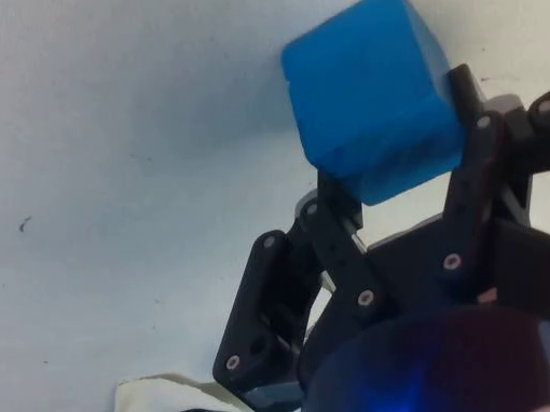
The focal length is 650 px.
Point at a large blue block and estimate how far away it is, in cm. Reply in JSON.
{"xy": [379, 98], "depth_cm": 20.5}
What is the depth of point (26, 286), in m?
0.382
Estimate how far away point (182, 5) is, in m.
0.218
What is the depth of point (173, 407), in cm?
60.0
